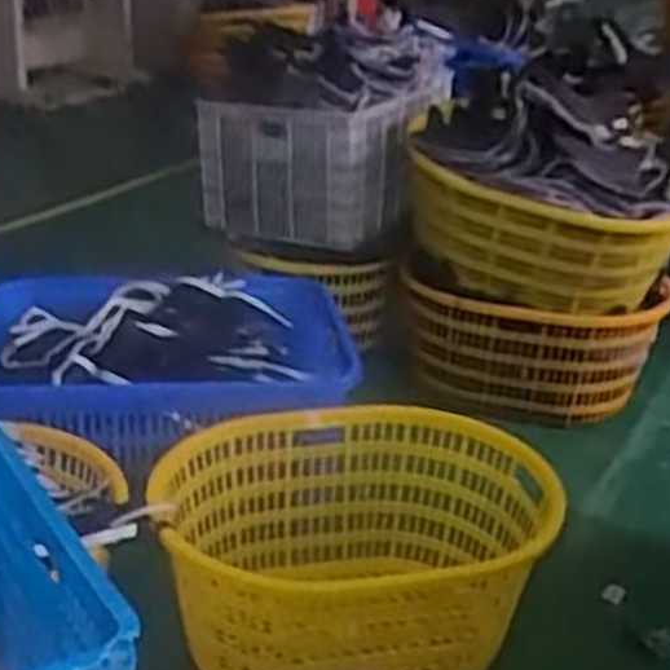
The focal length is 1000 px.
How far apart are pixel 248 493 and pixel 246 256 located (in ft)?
3.099

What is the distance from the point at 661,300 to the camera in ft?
7.843

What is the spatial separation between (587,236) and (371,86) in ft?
2.539

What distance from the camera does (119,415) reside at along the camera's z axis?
5.405ft

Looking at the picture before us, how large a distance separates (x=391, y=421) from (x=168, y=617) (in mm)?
515

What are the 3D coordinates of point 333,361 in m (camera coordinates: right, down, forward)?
(-0.004, 0.050, 1.860)

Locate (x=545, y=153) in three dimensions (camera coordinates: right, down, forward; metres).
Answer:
(0.451, -0.388, 2.227)

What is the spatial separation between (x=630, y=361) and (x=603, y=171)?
48.6cm

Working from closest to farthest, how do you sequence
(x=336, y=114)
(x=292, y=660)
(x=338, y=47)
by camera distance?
(x=292, y=660) → (x=336, y=114) → (x=338, y=47)

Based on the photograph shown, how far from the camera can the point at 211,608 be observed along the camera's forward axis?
136.7cm

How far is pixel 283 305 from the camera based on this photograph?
1.979 m

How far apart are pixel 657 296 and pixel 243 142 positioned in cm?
104.0

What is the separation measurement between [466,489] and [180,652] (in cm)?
56.5

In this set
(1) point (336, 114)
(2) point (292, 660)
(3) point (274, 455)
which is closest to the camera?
(2) point (292, 660)

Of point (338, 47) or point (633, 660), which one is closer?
point (633, 660)

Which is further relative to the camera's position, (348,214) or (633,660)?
(348,214)

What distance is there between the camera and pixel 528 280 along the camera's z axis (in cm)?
225.6

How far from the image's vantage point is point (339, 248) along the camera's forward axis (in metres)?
2.334

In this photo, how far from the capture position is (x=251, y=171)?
2454 mm

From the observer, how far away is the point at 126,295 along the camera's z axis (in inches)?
75.22

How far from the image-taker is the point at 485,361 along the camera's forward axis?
235.3 cm

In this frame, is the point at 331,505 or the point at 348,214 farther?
the point at 348,214

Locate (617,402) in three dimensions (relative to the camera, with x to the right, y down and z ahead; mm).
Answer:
(667, 163, 2395)
